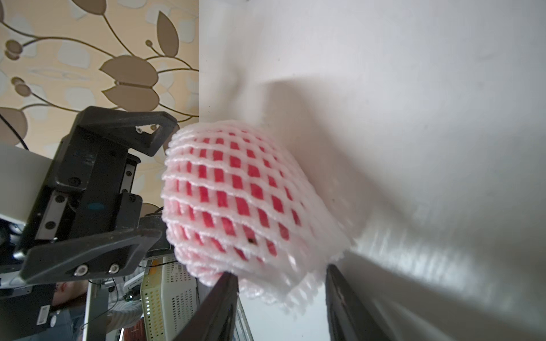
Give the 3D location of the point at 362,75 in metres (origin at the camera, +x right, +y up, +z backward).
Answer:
(0.035, 0.034, -0.073)

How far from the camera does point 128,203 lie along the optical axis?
0.20 meters

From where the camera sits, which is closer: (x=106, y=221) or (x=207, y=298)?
(x=207, y=298)

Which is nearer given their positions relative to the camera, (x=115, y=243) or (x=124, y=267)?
(x=115, y=243)

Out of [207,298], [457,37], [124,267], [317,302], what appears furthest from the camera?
[124,267]

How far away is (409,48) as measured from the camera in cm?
5.9

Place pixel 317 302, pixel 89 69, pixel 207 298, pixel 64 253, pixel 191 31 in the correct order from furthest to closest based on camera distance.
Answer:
pixel 191 31, pixel 89 69, pixel 64 253, pixel 317 302, pixel 207 298

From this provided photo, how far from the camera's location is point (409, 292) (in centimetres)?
6.9

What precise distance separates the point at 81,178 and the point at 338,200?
0.700 feet

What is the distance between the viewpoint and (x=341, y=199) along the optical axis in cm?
9.3

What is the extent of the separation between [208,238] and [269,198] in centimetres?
3.1

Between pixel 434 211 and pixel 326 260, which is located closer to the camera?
pixel 434 211

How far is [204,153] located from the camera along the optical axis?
0.10 m

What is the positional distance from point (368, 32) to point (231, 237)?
0.09m

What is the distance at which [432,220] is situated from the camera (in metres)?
0.06

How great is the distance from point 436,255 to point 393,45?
0.07 metres

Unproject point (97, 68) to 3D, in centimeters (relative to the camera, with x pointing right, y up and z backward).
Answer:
(-49.5, 26.8, -55.0)

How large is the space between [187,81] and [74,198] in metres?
0.59

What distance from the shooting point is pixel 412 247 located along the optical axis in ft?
0.22

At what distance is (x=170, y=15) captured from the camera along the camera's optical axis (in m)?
0.59

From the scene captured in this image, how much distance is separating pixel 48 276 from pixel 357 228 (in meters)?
0.20

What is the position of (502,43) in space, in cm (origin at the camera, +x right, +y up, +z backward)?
(5.4, 2.8, -4.3)

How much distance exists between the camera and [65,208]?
0.551 feet
